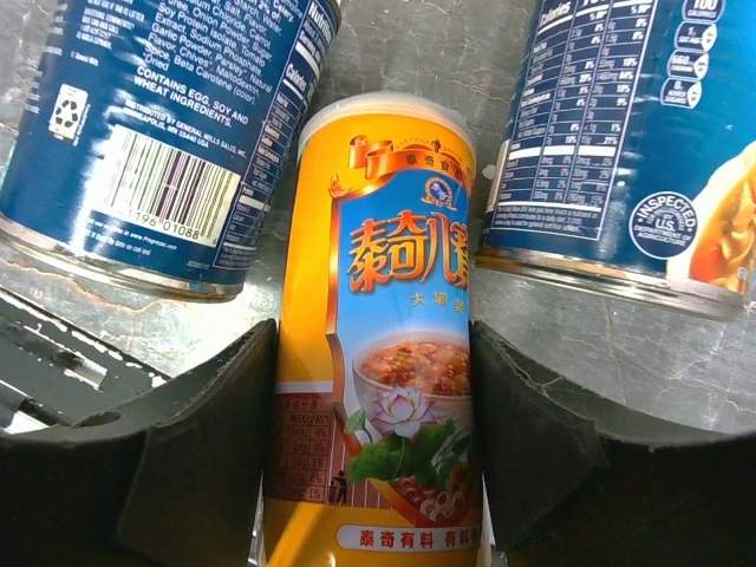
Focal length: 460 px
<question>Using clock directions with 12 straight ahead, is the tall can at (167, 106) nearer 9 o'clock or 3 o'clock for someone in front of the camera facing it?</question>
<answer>3 o'clock.</answer>
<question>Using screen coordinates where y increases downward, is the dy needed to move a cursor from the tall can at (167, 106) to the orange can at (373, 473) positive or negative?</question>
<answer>Positive.</answer>
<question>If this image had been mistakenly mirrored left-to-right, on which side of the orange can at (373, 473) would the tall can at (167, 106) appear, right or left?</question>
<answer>Right.</answer>
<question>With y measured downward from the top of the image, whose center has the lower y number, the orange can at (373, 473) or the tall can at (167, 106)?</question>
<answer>The tall can.</answer>
